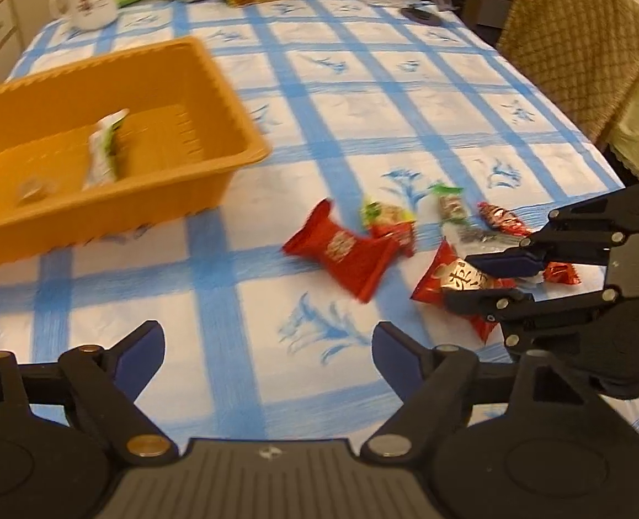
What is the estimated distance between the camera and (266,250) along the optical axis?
0.29 m

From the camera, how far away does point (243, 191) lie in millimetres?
327

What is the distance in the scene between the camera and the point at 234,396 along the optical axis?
22.9 cm

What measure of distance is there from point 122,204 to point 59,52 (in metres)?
0.41

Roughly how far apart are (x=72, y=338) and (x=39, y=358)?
28 mm

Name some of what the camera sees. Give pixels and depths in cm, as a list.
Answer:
- blurred orange tray (70, 231): 25.2 cm

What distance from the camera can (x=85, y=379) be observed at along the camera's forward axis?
75mm

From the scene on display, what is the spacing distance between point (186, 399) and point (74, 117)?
306mm

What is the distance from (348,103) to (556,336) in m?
0.34

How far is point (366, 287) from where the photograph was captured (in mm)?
280

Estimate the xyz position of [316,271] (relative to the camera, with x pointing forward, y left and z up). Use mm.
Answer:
(290, 2, -9)

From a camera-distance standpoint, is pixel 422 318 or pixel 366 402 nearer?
pixel 366 402

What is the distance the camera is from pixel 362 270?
27.8 centimetres

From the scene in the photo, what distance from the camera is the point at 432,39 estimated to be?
593 millimetres

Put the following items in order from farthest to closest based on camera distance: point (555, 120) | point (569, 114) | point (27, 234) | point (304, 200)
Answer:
point (569, 114), point (555, 120), point (304, 200), point (27, 234)

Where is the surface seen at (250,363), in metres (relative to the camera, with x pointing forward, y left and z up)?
(0.243, 0.041, -0.064)

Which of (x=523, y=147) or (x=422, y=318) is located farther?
(x=523, y=147)

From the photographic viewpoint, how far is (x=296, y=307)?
10.67 inches
